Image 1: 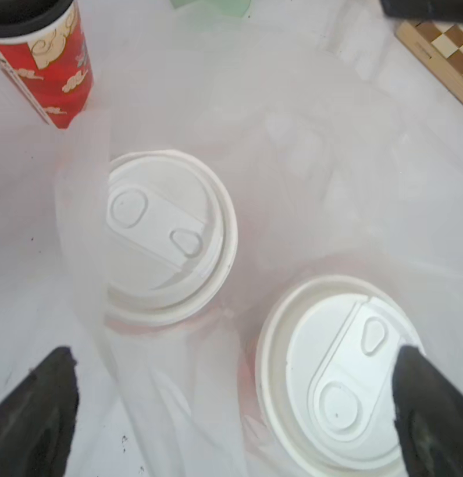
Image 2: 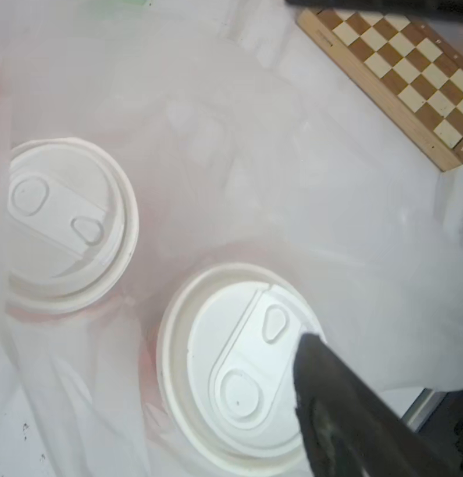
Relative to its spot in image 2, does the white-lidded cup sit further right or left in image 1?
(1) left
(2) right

2

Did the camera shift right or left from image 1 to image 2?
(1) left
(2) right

2

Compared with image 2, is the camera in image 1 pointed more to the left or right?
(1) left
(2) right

1

